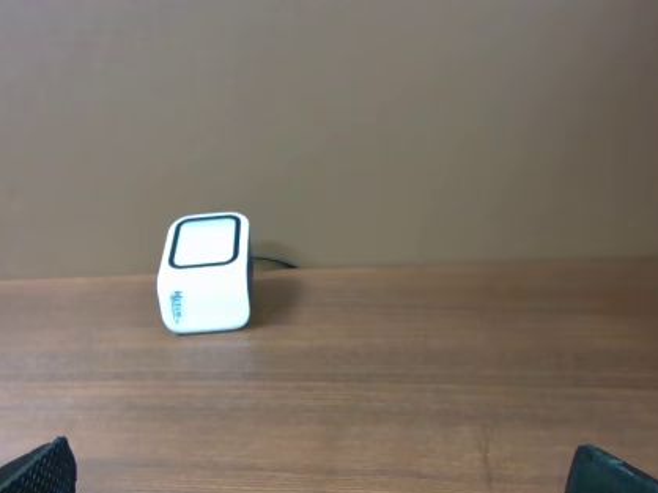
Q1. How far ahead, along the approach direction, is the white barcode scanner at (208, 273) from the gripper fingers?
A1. 38.9 cm.

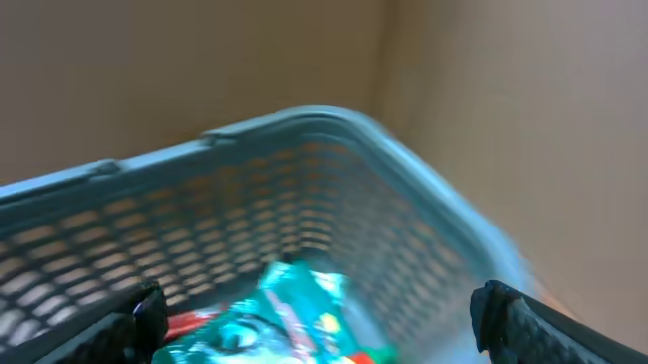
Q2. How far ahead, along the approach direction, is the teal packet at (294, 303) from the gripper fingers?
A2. 25.9 cm.

